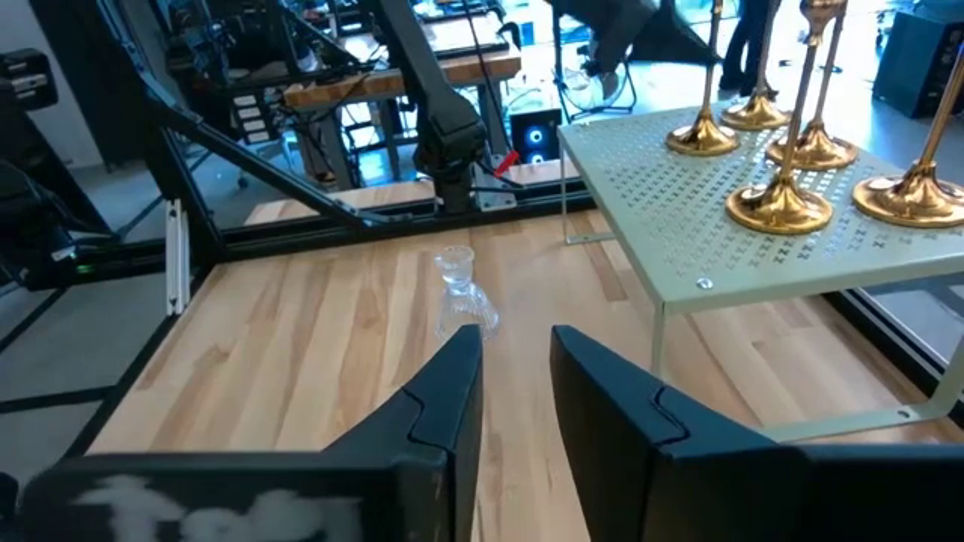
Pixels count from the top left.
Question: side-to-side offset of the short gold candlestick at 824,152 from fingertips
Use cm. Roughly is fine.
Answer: 27 cm right

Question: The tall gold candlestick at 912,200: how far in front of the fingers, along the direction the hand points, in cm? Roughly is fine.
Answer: 22 cm

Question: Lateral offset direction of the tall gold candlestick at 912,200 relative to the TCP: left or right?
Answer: right

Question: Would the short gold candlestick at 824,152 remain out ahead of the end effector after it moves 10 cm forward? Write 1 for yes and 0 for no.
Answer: 1

